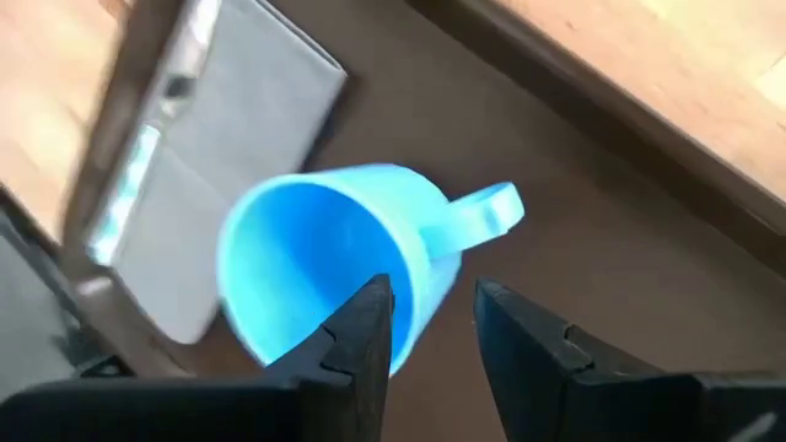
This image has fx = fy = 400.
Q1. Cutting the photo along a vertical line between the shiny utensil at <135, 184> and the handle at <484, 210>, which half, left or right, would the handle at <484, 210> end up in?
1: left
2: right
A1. 2

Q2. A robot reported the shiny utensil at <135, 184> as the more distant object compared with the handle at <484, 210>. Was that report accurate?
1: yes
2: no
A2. 1

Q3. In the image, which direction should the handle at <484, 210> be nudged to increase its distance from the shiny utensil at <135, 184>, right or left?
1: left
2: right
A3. 2

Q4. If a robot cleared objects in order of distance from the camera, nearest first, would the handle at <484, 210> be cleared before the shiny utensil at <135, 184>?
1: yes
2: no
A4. 1

